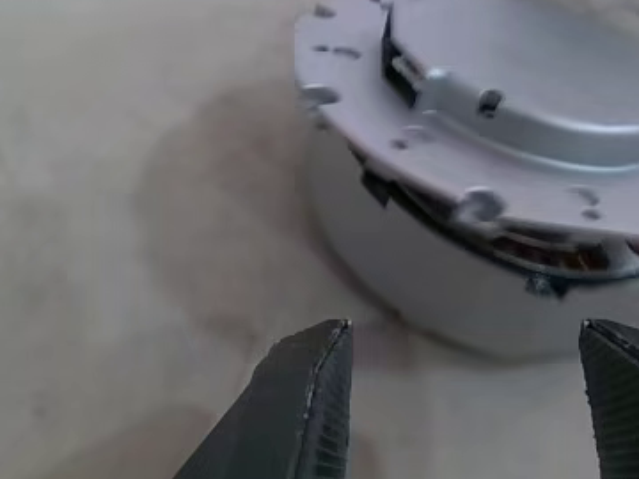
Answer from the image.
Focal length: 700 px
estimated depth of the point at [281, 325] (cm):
14.1
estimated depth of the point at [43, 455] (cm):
11.6
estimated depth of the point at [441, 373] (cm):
13.9
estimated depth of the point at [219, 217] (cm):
15.7
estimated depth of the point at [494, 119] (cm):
13.1
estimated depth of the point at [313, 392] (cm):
7.6
